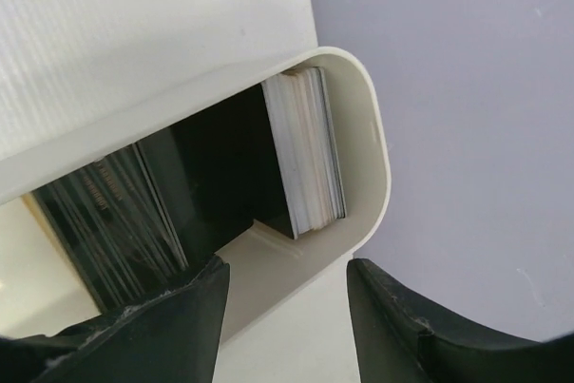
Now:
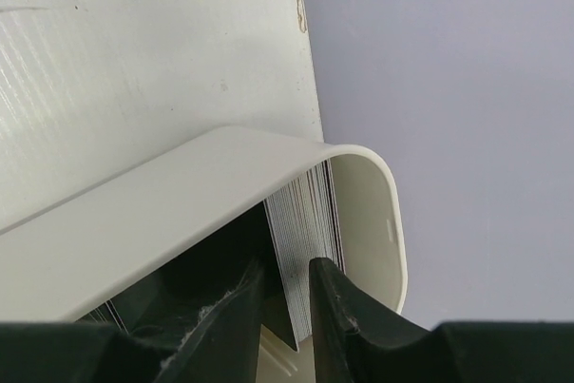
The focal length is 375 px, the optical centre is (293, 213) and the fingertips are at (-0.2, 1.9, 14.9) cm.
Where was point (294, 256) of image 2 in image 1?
[295, 150]
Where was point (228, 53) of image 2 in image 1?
[246, 6]
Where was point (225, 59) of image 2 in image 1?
[243, 10]
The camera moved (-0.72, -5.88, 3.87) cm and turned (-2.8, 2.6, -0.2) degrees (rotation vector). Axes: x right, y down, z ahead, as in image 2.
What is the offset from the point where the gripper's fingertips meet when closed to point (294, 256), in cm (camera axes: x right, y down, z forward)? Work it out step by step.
In image 1: (295, 150)
Lens distortion: small
With the camera's turn undone = (295, 150) rotated by (2.8, -2.6, 0.2) degrees = (278, 131)
Parallax in y = 131 - 256 = -125 px
Pixels from centre = 131 - 213 = -82 px
Depth = (focal length * move down - pixels from centre * move ahead) / parallax = (375 * (-5.88) - (-82) * 3.87) / (-125) = (-2205 - (-317.34)) / (-125) = -1887.66 / (-125) = 15.1 cm
Right of the camera = (x - centre x) * depth / focal length = (294 - 293) * 15.1 / 375 = 0.0 cm
Down from the camera = (y - centre y) * depth / focal length = (256 - 213) * 15.1 / 375 = 1.7 cm
Offset = (right, down, depth) - fingertips = (0.0, 1.7, 15.1) - (-0.2, 1.9, 14.9) = (0.2, -0.2, 0.2) cm
If I closed now, would that point be between the fingertips? yes
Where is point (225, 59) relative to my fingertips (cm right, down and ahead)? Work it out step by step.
In image 1: (243, 10)
Lens distortion: small
With the camera's turn undone = (243, 10) rotated by (2.8, -2.6, 0.2) degrees = (225, -16)
Parallax in y = -16 - 59 = -75 px
Pixels from centre = -16 - 213 = -229 px
Depth = (focal length * move down - pixels from centre * move ahead) / parallax = (375 * (-5.88) - (-229) * 3.87) / (-75) = (-2205 - (-886.23)) / (-75) = -1318.77 / (-75) = 17.6 cm
Right of the camera = (x - centre x) * depth / focal length = (225 - 293) * 17.6 / 375 = -3.2 cm
Down from the camera = (y - centre y) * depth / focal length = (59 - 213) * 17.6 / 375 = -7.2 cm
Offset = (right, down, depth) - fingertips = (-3.2, -7.2, 17.6) - (-0.2, 1.9, 14.9) = (-3.0, -9.1, 2.7) cm
If I closed now, would that point be between the fingertips? no
